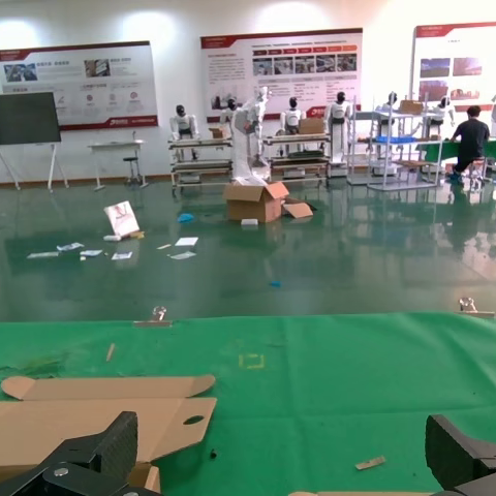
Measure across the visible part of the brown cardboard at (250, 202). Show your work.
Real size ~ 58.2 cm
Opposite edges: (227, 203), (280, 201)
Size in the image = sqrt((280 - 227)**2 + (203 - 201)**2) = 53 px
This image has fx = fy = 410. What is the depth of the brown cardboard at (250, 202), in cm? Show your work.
Distance = focal length * real size / size in the image = 410 * 58.2 / 53 = 450.2 cm
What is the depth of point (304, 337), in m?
0.69
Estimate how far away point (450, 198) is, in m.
5.63
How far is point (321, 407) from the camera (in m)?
0.52
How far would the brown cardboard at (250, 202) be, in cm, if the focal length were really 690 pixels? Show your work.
Distance = focal length * real size / size in the image = 690 * 58.2 / 53 = 757.7 cm
